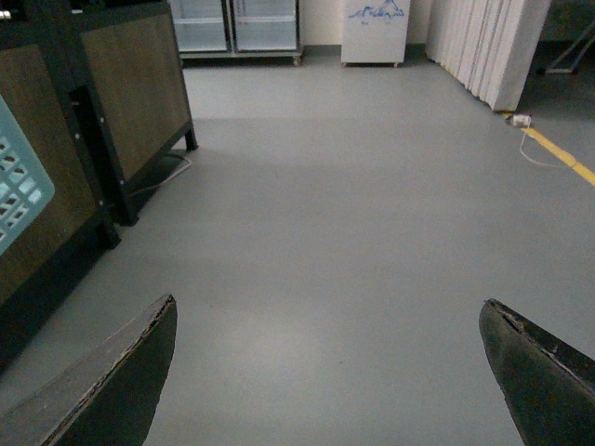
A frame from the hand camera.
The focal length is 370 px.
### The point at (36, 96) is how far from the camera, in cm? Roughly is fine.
~81cm

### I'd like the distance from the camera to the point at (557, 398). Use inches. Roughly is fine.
~3in

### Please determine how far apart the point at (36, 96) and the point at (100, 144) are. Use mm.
~227mm

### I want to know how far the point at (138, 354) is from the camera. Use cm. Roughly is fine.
~8cm

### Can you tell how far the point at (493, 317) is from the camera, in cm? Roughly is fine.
~9cm

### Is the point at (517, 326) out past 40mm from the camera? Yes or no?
yes

